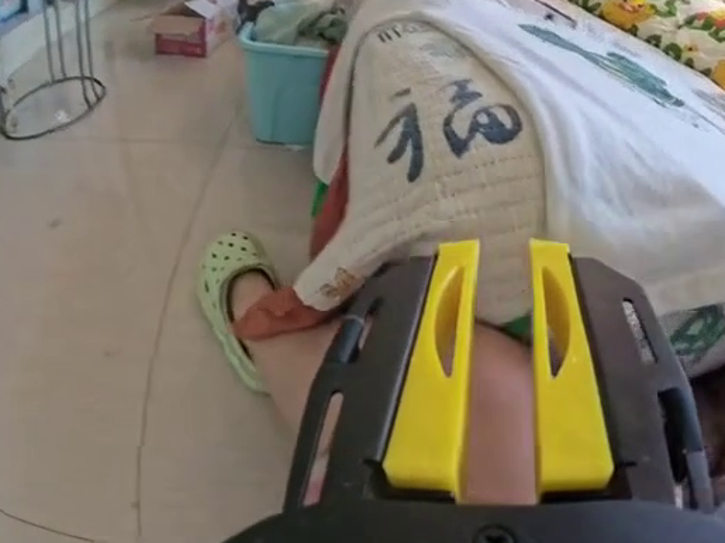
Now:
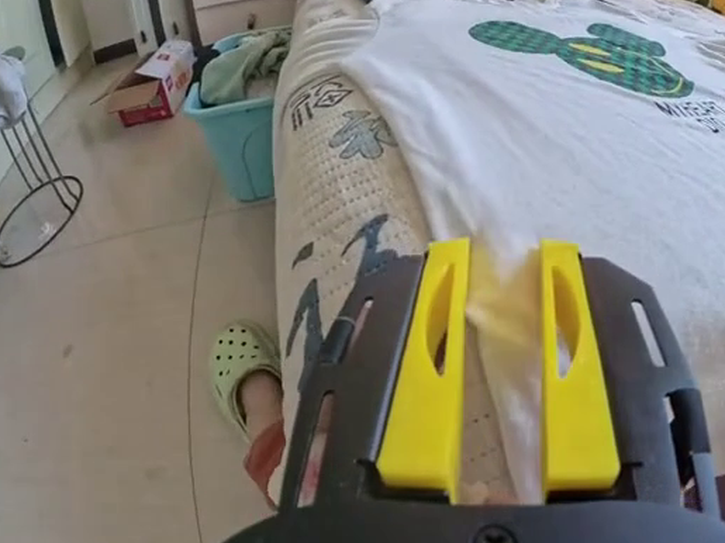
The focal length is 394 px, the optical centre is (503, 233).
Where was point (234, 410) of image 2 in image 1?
[220, 302]
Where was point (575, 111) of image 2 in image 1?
[598, 85]
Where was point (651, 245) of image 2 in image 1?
[648, 146]
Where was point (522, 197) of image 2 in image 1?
[568, 101]
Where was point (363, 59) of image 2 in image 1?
[445, 17]
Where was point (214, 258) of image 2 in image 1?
[224, 181]
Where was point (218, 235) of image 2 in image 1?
[231, 164]
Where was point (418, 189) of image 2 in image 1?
[500, 78]
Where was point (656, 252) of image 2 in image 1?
[652, 149]
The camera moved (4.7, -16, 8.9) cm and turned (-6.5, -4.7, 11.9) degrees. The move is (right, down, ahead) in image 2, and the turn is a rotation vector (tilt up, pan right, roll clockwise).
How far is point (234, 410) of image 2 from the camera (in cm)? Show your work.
Same point in image 1: (220, 302)
Lens distortion: too large to triangulate
Depth by eye ≈ 58.0 cm
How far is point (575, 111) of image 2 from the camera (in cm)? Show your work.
Same point in image 1: (598, 85)
Lens distortion: too large to triangulate
Depth by eye ≈ 37.5 cm
